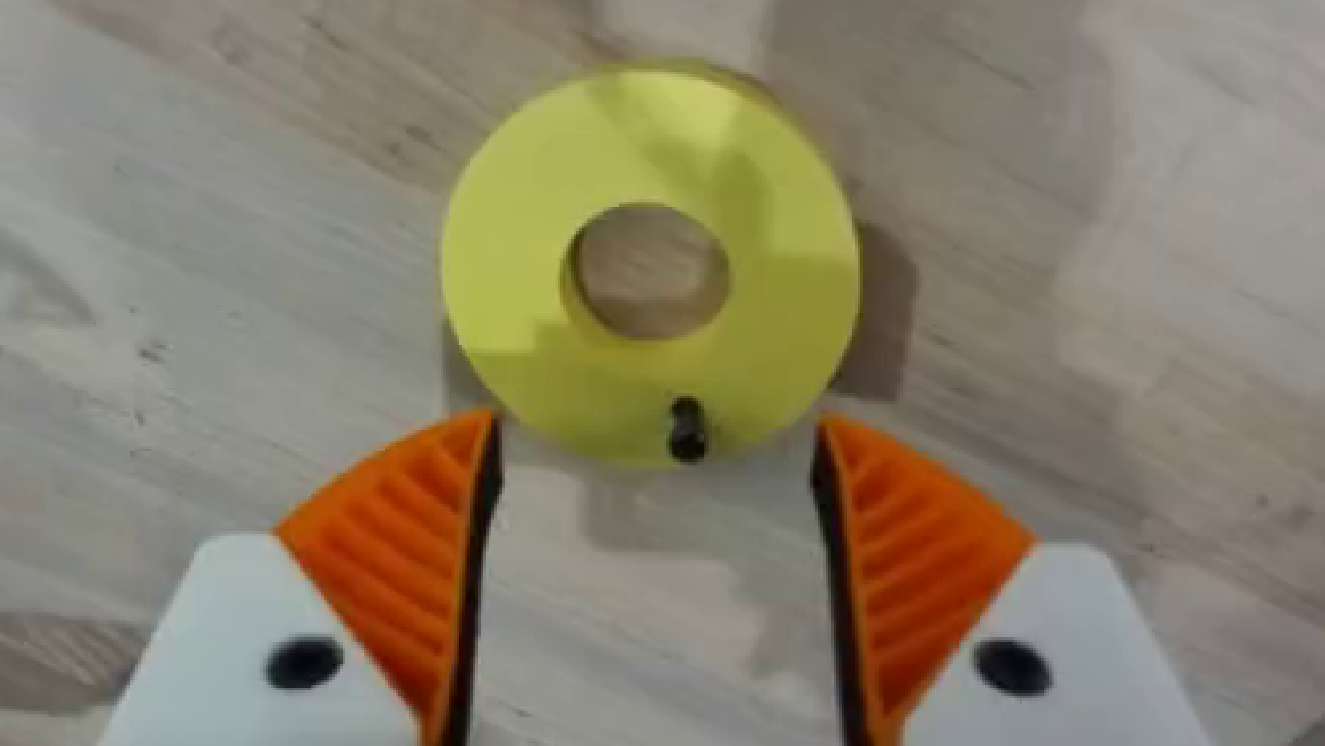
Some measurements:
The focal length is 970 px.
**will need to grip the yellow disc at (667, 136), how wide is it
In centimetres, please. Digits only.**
8.8

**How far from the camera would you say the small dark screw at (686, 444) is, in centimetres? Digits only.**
20.9

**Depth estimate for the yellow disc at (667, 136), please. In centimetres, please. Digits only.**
19.3

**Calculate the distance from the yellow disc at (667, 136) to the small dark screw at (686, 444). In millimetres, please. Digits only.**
64

